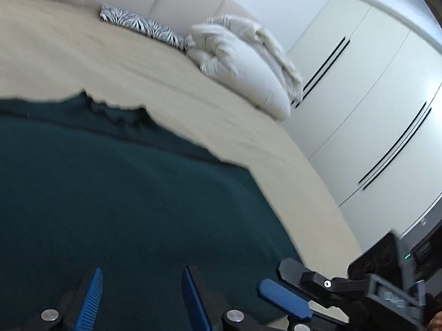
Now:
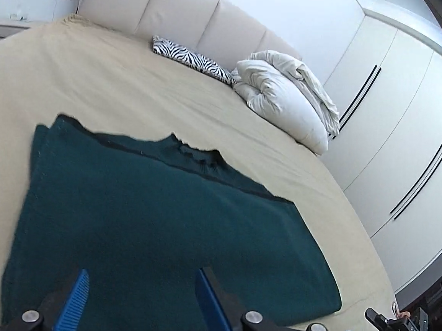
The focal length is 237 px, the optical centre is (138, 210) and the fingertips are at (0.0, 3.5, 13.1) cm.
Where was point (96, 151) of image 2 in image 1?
out of view
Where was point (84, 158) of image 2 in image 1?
out of view
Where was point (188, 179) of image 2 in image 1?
[91, 143]
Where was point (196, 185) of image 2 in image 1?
[103, 151]
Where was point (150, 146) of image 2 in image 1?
[50, 108]
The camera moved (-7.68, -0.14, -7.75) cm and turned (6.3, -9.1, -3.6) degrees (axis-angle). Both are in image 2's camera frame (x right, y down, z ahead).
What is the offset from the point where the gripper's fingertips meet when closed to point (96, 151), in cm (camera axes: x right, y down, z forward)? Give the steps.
In image 1: out of view, so can't triangulate
Depth by eye ≈ 28.7 cm
Right of the camera ≈ -5.3 cm
Down from the camera ≈ -7.4 cm
Offset = (right, down, depth) − fingertips = (-5.3, -7.4, 28.7) − (0.0, 3.5, 13.1) = (-5.3, -10.9, 15.6) cm
Would the fingertips close on that exact spot? no
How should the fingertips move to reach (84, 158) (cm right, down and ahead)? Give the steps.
In image 1: out of view, so can't triangulate
Depth by eye ≈ 27.2 cm
Right of the camera ≈ -6.4 cm
Down from the camera ≈ -6.3 cm
Offset = (right, down, depth) − fingertips = (-6.4, -6.3, 27.2) − (0.0, 3.5, 13.1) = (-6.4, -9.8, 14.1) cm
Would the fingertips close on that exact spot? no
